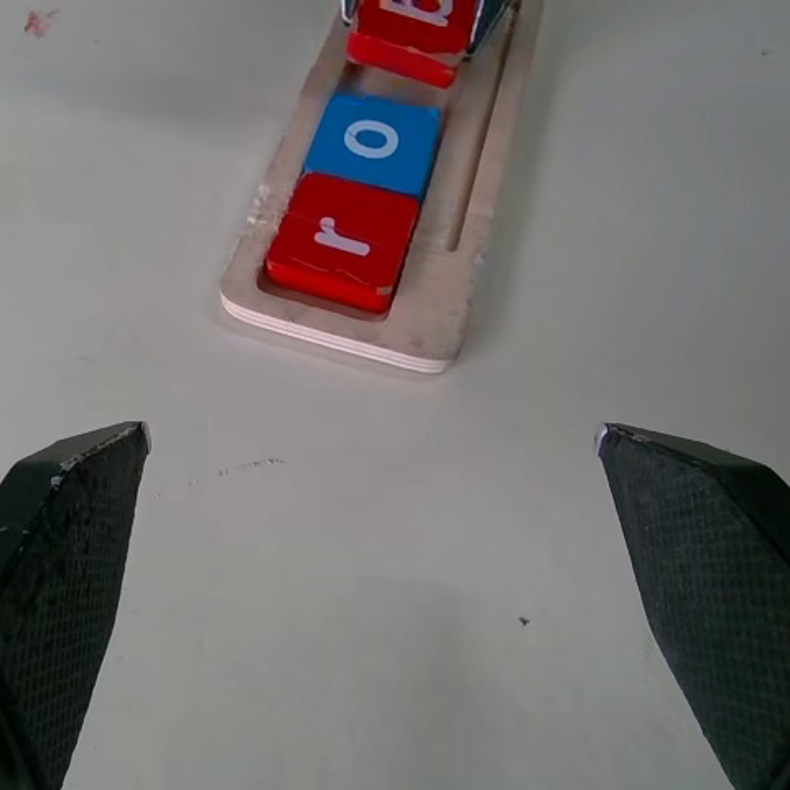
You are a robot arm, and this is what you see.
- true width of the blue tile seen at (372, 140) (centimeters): 3.1
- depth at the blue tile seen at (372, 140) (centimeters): 16.9
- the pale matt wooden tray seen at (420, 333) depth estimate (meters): 0.152
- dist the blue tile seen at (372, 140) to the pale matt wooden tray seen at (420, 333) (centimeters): 5.6
